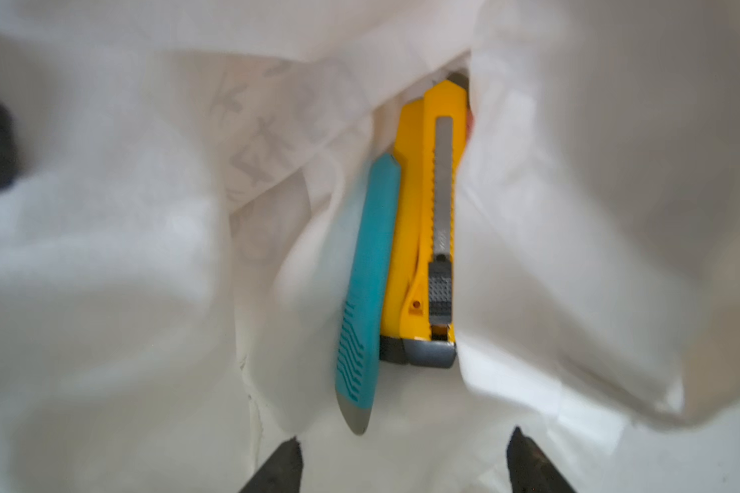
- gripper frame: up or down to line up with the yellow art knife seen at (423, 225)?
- Move up.
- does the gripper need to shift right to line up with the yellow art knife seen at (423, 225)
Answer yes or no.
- Yes
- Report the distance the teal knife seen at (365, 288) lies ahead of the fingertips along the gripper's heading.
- Close to 10.0 cm.
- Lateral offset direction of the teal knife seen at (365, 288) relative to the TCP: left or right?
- Pretty sure it's left.
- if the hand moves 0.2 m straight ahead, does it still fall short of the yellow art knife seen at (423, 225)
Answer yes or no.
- No
